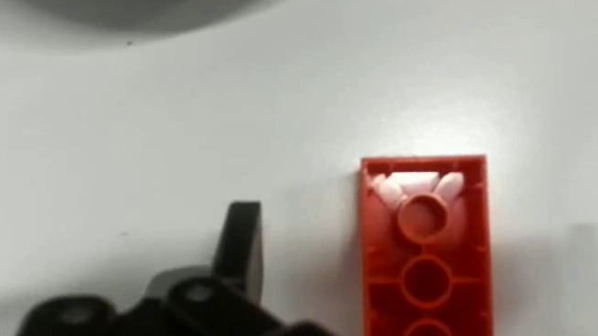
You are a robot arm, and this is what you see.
1. the depth at point (540, 299)? Round it.
Point (540, 299) sits about 19 centimeters away.
2. Would the red-orange brick near (426, 265) be more than 8.2 centimeters from the camera in this shot?
yep
3. Length of the straight line joining point (126, 158) and point (365, 148)? Round it.
Approximately 7 centimeters.
4. Give the depth of point (126, 158) relative to the camera. Round it.
It's about 21 centimeters away.
5. Straight-line distance, point (149, 275) to the red-orange brick near (426, 265)? Round it.
Around 8 centimeters.
